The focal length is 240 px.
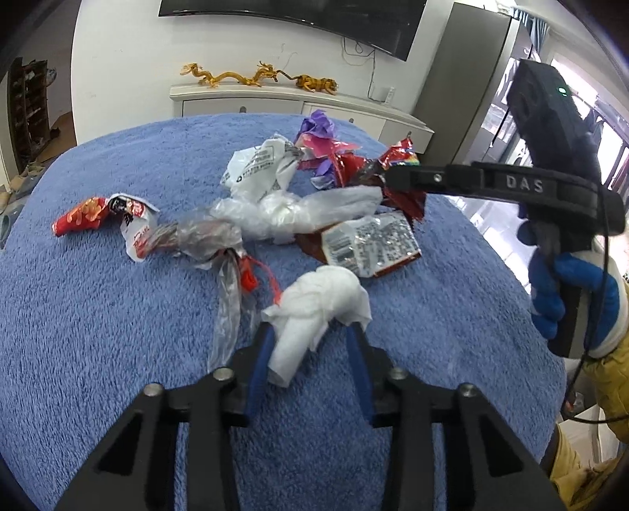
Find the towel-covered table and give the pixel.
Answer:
(98, 353)

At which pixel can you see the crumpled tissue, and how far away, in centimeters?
(318, 310), 12.0 centimeters

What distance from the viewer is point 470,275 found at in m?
0.211

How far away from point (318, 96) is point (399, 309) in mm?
1275

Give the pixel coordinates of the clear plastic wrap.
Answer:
(274, 212)

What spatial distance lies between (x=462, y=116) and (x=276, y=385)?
2.055 m

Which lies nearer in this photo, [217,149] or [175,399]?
[175,399]

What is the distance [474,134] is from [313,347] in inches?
77.42

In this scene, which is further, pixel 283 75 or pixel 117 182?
pixel 283 75

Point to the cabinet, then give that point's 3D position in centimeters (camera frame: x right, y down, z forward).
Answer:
[274, 104], at (-17.0, -76.0, 95.2)

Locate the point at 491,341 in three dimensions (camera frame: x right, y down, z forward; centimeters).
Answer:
(15.9, 6.7, 16.1)

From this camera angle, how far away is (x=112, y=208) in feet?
0.429

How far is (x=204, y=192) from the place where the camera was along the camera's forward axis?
0.650 feet

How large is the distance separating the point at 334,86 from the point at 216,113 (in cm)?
72.3

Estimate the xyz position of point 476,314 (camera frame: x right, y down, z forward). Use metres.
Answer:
(0.149, 0.044, 0.178)

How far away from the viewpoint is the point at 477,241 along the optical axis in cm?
26.4

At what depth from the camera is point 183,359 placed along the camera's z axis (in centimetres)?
10.9

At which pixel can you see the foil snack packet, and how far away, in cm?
(369, 244), 15.9 cm

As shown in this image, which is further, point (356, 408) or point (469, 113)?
point (469, 113)

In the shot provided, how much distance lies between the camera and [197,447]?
0.144 feet

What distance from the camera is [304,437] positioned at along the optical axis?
98mm

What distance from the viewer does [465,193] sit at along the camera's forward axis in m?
0.111
